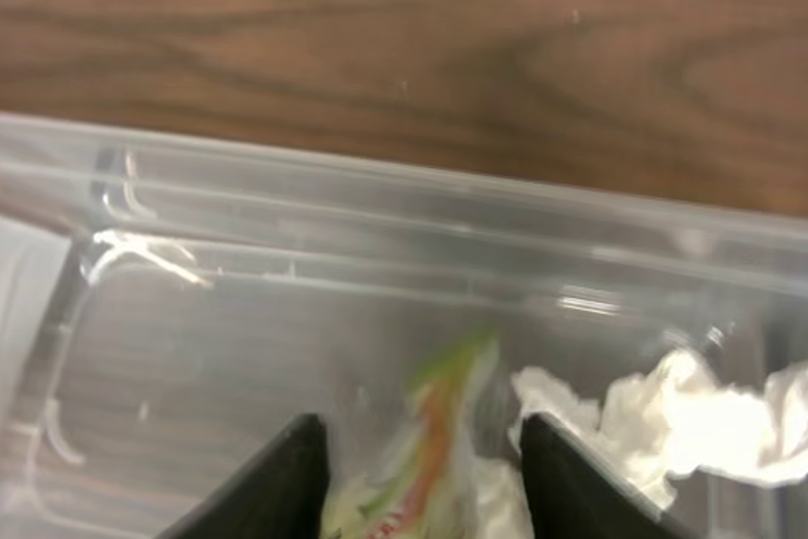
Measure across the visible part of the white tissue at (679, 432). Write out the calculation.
Physical size ~ 4.3 cm
Edges: (670, 353), (685, 476)
Apparent size = sqrt((685 - 670)**2 + (476 - 353)**2) = 124 px
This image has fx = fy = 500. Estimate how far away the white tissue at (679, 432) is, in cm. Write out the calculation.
Depth = focal length * physical size / apparent size = 500 * 4.3 / 124 = 17.3 cm
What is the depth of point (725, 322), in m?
0.215
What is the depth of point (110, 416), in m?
0.228
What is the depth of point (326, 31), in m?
0.286
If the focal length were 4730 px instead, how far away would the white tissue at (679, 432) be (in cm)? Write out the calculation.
Depth = focal length * physical size / apparent size = 4730 * 4.3 / 124 = 164.0 cm
